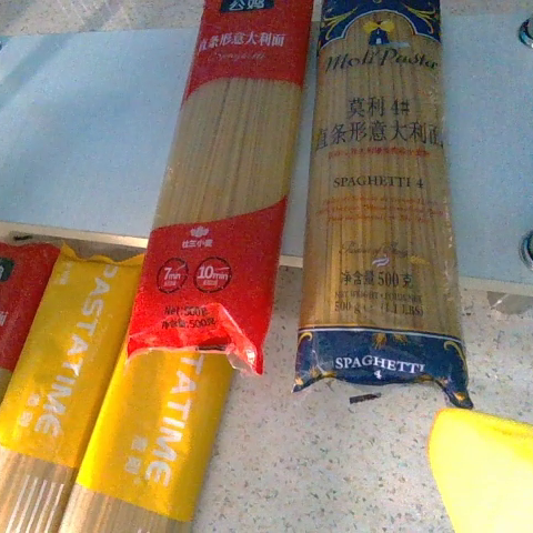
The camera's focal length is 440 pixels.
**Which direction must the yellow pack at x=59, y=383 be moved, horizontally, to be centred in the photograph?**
Right

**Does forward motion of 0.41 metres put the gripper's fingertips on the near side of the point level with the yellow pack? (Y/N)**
N

